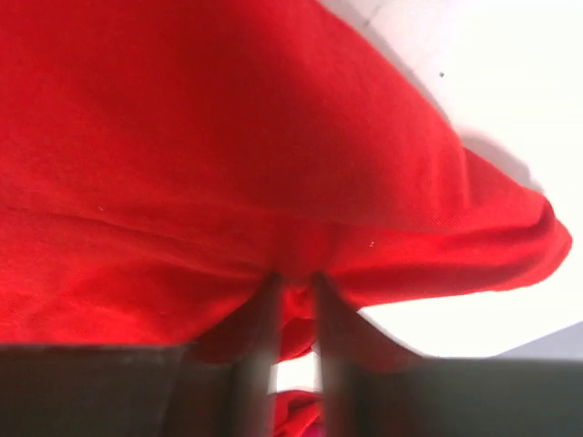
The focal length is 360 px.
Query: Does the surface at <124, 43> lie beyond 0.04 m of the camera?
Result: yep
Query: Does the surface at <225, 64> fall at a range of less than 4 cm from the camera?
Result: nope
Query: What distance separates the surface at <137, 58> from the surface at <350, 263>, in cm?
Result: roughly 9.7 cm
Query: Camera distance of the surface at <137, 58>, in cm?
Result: About 7.4 cm from the camera.
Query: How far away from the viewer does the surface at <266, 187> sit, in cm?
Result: Maybe 10.3 cm.
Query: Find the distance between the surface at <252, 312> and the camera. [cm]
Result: I'd say 9.8 cm.
